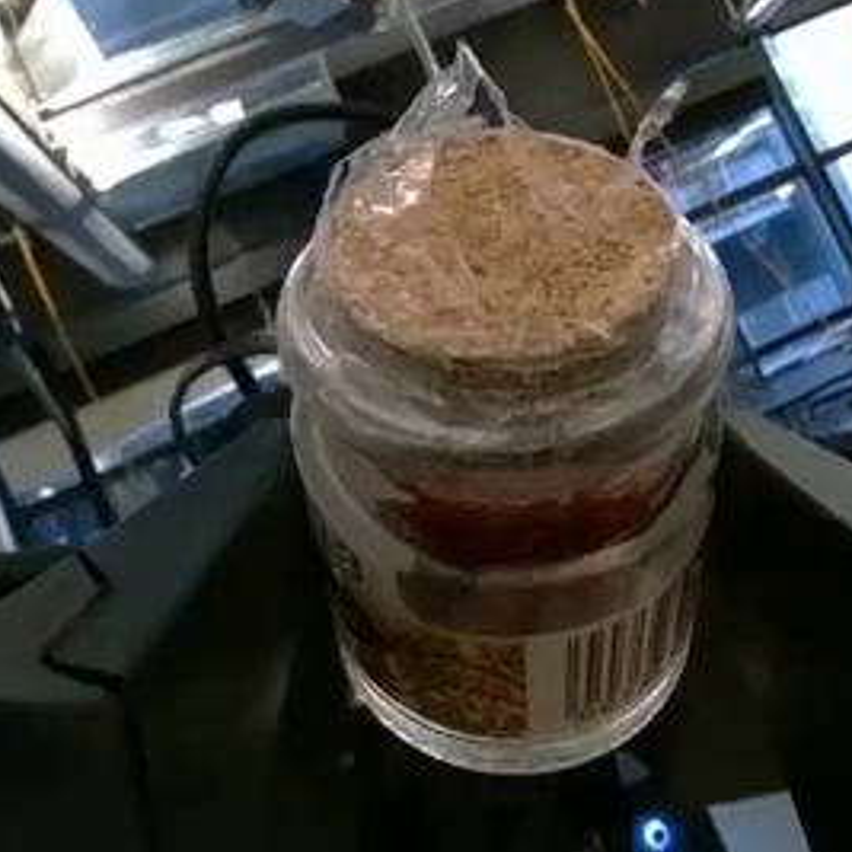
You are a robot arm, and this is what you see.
Wider than 5.4 centimetres? I mean the cork lid @ 505,234.
Answer: No
